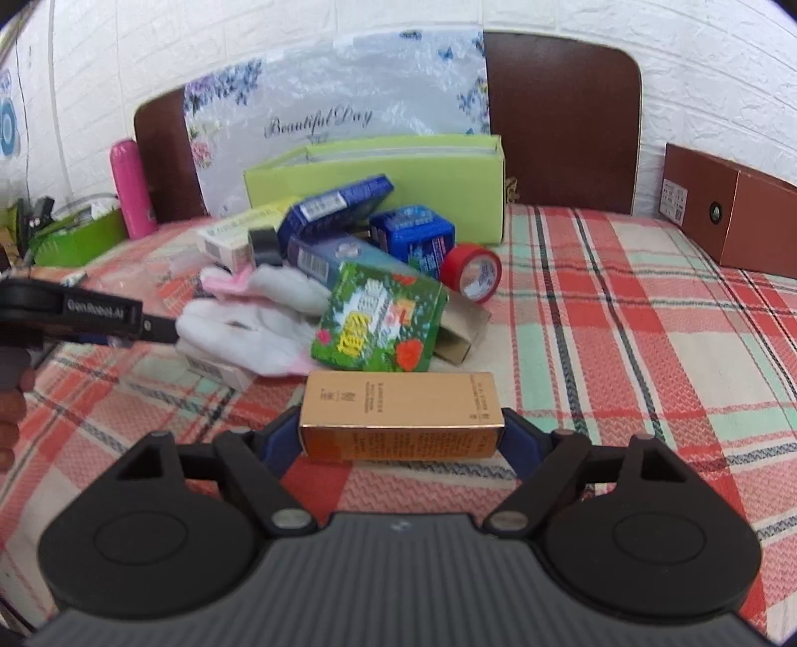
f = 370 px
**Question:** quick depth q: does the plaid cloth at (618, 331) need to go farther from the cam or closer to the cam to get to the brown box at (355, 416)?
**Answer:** Closer.

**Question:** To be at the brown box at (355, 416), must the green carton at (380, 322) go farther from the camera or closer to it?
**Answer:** Closer.

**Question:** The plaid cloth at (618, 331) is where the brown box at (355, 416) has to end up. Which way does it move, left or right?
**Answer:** Right.

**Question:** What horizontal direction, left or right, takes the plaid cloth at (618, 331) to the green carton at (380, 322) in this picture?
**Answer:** Left.

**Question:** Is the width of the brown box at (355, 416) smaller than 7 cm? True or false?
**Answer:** True.

